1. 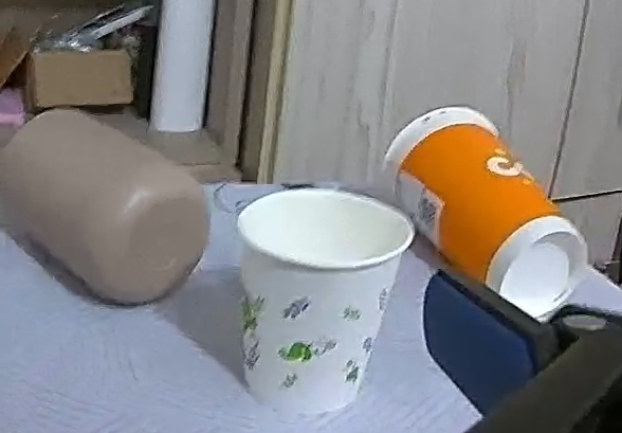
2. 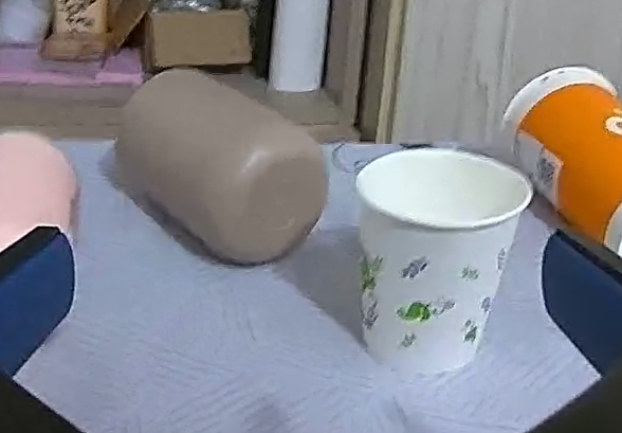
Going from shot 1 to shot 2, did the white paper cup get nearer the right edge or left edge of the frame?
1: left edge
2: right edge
2
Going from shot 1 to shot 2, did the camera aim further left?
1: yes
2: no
1
